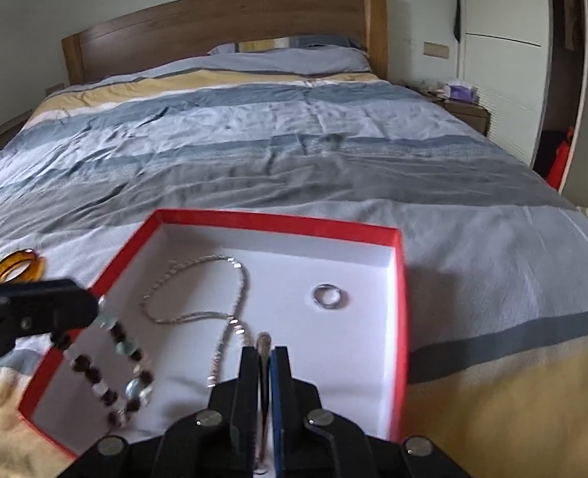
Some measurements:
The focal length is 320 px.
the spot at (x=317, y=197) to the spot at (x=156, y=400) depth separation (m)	0.180
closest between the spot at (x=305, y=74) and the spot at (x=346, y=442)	spot at (x=346, y=442)
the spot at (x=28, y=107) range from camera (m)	1.488
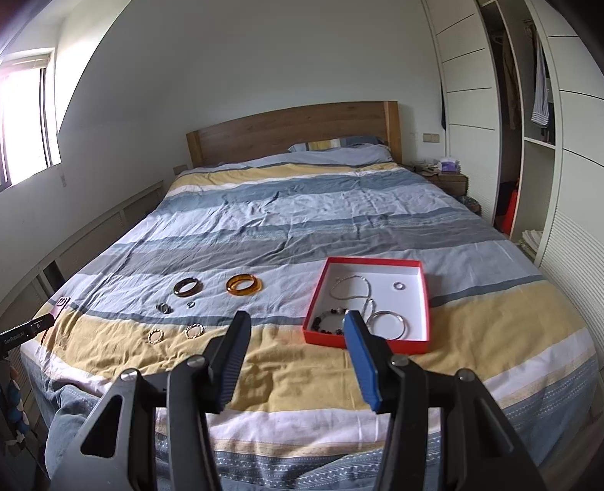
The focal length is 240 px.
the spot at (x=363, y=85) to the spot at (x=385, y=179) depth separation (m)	0.394
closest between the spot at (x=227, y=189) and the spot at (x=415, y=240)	spot at (x=415, y=240)
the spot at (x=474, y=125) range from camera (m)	1.231
